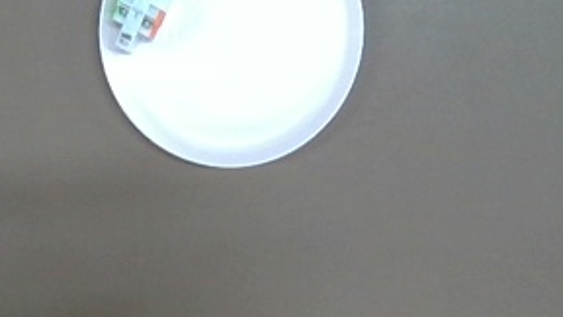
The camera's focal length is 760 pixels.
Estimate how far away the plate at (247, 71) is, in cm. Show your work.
Actual span ≈ 18.3 cm
Edges: (100, 30), (362, 30)
Span in pixels = 362 - 100 = 262 px
Depth = focal length * actual span / span in pixels = 760 * 18.3 / 262 = 53.1 cm
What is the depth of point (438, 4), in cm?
53.5
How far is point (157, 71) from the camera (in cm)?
54.8
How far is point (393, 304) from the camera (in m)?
0.593
